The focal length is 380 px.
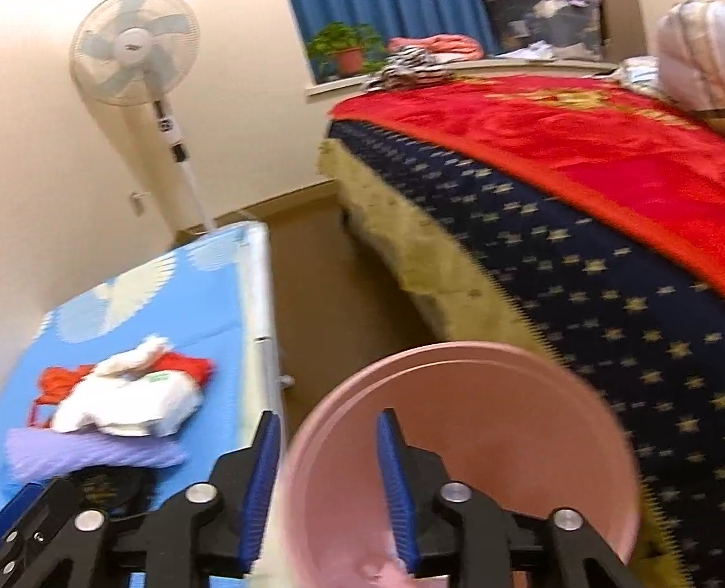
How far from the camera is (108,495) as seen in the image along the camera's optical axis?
212mm

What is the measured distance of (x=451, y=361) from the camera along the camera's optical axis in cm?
31.4

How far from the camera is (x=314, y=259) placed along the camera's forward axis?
127.1 centimetres

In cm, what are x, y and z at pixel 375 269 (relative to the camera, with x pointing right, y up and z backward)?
(3.9, 7.3, -114.8)

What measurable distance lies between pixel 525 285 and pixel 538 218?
0.203 ft

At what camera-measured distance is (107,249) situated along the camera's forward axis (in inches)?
35.61

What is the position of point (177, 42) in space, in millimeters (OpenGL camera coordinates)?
(-574, 855, -940)

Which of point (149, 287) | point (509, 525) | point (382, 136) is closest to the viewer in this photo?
point (509, 525)

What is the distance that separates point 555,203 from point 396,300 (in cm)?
76.6

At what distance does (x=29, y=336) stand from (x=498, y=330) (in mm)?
756

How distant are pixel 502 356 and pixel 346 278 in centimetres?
86.5

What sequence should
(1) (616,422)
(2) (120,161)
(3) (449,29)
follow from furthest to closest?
(3) (449,29) → (2) (120,161) → (1) (616,422)

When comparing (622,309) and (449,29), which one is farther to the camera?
(449,29)

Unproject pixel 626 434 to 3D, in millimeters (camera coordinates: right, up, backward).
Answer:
(188, -91, -205)

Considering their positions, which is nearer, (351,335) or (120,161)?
(351,335)

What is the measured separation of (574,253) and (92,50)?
1.366m

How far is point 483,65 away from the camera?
148.2cm

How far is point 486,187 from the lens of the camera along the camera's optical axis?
0.328m

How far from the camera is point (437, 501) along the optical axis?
74 millimetres

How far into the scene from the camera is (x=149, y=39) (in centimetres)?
85.0

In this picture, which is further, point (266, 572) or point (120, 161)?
point (120, 161)

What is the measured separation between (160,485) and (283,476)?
0.103 meters

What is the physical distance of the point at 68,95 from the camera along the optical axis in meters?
0.783
